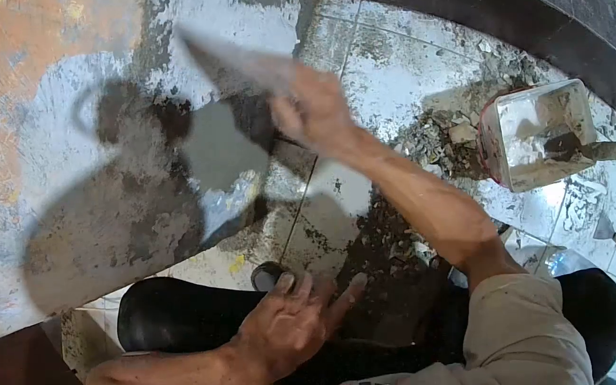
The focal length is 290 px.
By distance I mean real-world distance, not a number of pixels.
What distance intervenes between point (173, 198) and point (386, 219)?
16.05 inches

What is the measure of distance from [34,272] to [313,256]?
54.8 centimetres

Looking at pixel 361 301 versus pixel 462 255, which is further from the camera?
pixel 361 301

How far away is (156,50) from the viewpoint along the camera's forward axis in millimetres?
238

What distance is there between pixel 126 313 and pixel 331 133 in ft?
1.085

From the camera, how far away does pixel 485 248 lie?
304 millimetres

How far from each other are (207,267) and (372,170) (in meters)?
0.558

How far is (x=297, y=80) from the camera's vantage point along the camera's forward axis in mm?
276

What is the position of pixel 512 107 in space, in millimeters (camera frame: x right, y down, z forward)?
(438, -164, 483)

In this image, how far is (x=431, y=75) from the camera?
0.539 metres

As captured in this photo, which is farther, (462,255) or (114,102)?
(462,255)

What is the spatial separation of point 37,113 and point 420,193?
1.274 ft

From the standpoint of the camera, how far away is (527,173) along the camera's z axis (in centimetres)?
46.4

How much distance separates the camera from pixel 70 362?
114.8 cm

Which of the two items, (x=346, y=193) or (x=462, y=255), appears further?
(x=346, y=193)

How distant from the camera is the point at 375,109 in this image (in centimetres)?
57.9

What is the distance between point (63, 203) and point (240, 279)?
557 millimetres

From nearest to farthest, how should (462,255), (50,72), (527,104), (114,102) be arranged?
(50,72) < (114,102) < (462,255) < (527,104)

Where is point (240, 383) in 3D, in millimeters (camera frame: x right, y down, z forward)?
(-55, 182, 229)

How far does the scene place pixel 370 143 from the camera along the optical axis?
0.345 meters

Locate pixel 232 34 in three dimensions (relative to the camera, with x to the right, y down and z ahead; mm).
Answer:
(-98, -218, 352)

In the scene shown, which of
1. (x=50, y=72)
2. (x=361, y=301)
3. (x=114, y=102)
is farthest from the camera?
(x=361, y=301)

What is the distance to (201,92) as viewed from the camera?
13.36 inches
